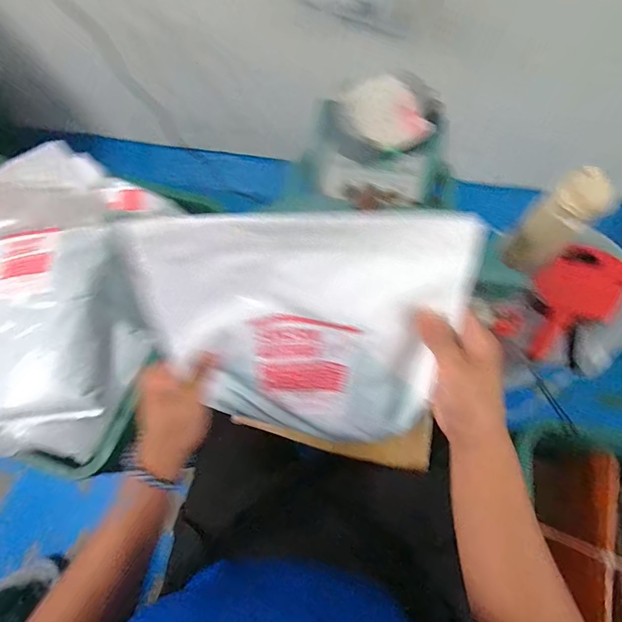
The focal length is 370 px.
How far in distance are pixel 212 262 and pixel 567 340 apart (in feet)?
1.96

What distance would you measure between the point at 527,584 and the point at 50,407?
0.60 metres

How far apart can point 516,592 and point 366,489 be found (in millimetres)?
204

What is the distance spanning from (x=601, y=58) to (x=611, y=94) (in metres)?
0.15

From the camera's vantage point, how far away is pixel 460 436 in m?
0.30

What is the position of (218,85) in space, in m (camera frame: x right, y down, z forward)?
(-0.320, -0.779, 1.276)

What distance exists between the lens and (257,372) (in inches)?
13.66

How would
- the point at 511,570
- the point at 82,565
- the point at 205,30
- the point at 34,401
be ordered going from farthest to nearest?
the point at 205,30, the point at 34,401, the point at 82,565, the point at 511,570

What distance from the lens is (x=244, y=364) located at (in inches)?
13.38

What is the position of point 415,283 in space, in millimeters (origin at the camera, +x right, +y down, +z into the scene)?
(83, -22, 295)

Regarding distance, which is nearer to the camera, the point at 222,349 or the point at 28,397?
the point at 222,349

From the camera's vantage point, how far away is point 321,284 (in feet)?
1.00

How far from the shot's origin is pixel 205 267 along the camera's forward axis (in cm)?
27.1

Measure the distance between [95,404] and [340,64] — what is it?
1219 millimetres

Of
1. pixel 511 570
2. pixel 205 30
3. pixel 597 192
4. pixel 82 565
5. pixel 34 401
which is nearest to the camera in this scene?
pixel 511 570

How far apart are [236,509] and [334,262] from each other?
355mm

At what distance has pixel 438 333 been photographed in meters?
0.30

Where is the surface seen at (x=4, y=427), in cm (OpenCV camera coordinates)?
(-44.3, 16.8, 53.4)

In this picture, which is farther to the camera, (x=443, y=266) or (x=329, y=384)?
(x=329, y=384)

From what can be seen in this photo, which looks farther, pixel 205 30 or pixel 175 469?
pixel 205 30

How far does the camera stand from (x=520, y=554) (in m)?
0.28

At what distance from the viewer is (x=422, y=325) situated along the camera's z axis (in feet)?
1.02

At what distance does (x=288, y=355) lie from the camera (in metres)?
0.34
